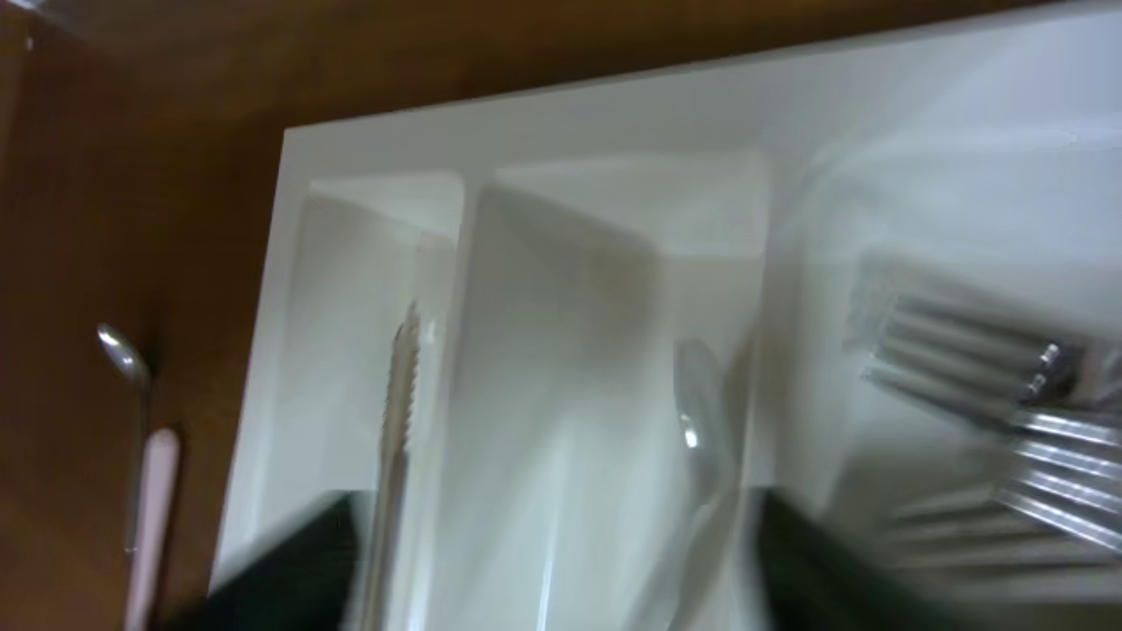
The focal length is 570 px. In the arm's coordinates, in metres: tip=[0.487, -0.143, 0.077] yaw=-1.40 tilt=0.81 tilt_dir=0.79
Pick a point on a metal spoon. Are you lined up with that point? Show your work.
Metal spoon: at (130, 365)
Spot straight below the gripper: (703, 477)
Error right in the image ≈ -0.344 m
Error up in the image ≈ 0.044 m
Image right, in the arm's axes = (cos(yaw), sin(yaw)) = (cos(-1.40), sin(-1.40)) = (0.170, -0.985)
Image up, in the arm's axes = (-sin(yaw), cos(yaw)) = (0.985, 0.170)
Move = error right × image right + error up × image up = -0.344 × (0.170, -0.985) + 0.044 × (0.985, 0.170) = (-0.015, 0.346) m
New position = tip + move = (0.487, -0.143) + (-0.015, 0.346) = (0.472, 0.203) m
Length of the move = √((-0.015)² + 0.346²) = 0.346 m
Lined up (within 0.02 m)? 0.346 ≥ 0.02, so no
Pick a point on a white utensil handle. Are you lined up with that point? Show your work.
White utensil handle: at (162, 449)
Spot straight below the gripper: (703, 477)
Error right in the image ≈ -0.302 m
Error up in the image ≈ -0.004 m
Image right, in the arm's axes = (cos(yaw), sin(yaw)) = (cos(-1.40), sin(-1.40)) = (0.170, -0.985)
Image up, in the arm's axes = (-sin(yaw), cos(yaw)) = (0.985, 0.170)
Move = error right × image right + error up × image up = -0.302 × (0.170, -0.985) + (-0.004) × (0.985, 0.170) = (-0.055, 0.297) m
New position = tip + move = (0.487, -0.143) + (-0.055, 0.297) = (0.432, 0.154) m
Length of the move = √((-0.055)² + 0.297²) = 0.302 m
Lined up (within 0.02 m)? 0.302 ≥ 0.02, so no
